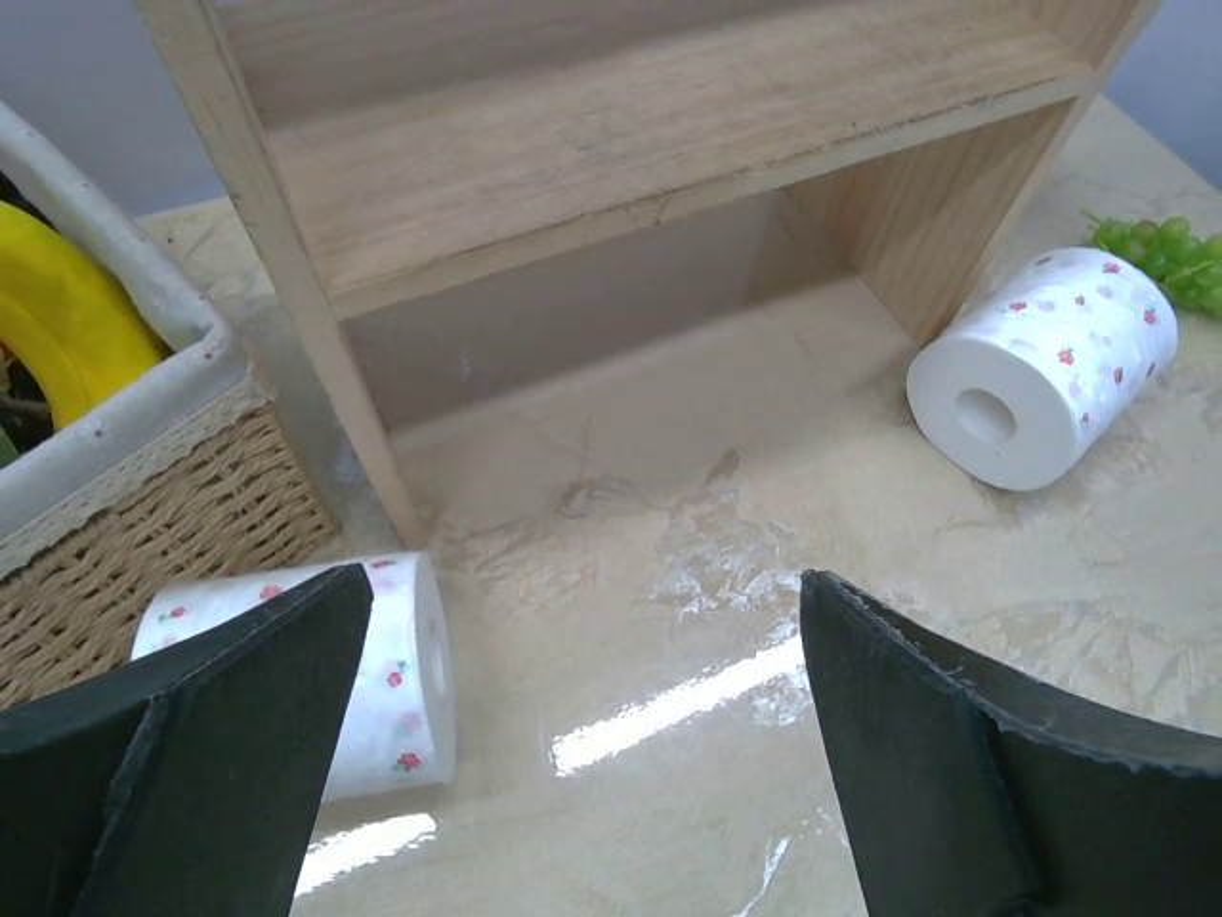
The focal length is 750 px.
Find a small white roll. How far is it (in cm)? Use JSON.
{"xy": [1033, 373], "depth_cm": 40.6}
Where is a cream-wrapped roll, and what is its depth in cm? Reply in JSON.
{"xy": [396, 736], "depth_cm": 30.7}
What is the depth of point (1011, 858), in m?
0.071
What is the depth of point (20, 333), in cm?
37.3
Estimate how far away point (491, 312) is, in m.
0.539
